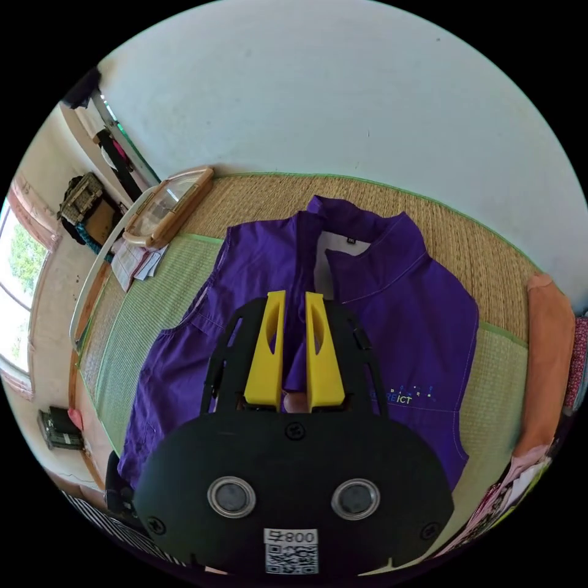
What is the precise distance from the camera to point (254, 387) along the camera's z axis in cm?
6.3

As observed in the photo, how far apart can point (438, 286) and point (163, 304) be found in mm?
594

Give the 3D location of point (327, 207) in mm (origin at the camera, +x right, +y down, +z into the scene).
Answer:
(64, -188, 323)

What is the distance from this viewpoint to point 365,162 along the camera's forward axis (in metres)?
0.326

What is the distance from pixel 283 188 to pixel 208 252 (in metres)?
0.263

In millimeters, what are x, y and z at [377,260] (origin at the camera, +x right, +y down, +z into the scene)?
(140, -67, 276)

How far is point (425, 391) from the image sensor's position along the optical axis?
0.646ft

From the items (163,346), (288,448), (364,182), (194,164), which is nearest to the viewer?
(288,448)

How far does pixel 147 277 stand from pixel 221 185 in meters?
0.395

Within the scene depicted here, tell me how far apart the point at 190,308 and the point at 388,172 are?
559 mm

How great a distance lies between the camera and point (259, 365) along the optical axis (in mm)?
71

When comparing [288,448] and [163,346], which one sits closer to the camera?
[288,448]

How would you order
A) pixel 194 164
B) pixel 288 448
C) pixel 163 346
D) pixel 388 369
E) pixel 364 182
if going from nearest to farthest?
1. pixel 288 448
2. pixel 388 369
3. pixel 163 346
4. pixel 364 182
5. pixel 194 164

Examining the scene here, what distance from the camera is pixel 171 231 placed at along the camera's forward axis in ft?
1.423

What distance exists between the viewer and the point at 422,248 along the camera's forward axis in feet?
0.813

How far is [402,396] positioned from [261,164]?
0.673m

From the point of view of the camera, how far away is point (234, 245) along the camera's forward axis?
1.167 feet

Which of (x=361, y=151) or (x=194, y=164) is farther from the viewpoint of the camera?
(x=194, y=164)

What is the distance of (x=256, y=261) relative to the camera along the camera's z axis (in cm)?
33.1

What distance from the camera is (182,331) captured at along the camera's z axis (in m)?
0.304

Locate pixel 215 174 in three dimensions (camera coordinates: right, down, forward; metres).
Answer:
(-0.316, -0.483, 0.527)

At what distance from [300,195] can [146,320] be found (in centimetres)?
52.4

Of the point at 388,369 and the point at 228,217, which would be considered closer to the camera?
the point at 388,369
